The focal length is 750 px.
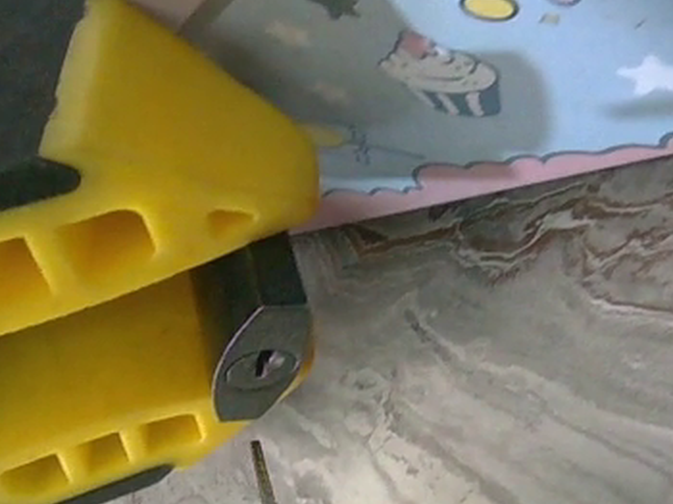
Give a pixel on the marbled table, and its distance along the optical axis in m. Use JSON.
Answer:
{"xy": [643, 447], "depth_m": 0.105}

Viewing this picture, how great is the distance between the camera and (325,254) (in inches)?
7.70

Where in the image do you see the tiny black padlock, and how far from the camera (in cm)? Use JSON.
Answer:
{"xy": [260, 343], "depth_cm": 9.8}

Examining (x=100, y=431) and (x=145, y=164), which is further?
(x=100, y=431)

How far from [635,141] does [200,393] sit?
0.070m

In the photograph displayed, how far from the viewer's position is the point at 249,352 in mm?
100

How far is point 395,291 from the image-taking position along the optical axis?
0.166 metres

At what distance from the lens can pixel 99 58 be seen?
7.9 centimetres

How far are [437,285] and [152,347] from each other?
6.5cm

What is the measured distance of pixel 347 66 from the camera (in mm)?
96

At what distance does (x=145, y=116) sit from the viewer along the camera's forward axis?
0.079 meters

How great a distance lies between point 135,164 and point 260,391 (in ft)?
0.140

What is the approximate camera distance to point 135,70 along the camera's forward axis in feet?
0.269

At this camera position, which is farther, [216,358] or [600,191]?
[600,191]

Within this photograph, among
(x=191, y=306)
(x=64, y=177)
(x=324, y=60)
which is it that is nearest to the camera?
(x=64, y=177)

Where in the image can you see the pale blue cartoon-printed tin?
(604,43)

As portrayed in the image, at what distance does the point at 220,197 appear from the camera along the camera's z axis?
0.083m

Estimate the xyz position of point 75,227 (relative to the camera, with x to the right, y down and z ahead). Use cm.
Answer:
(-2.8, -0.3, 8.0)

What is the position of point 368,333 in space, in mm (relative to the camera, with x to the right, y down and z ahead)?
(7, 18, 167)

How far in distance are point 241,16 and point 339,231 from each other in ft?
0.355
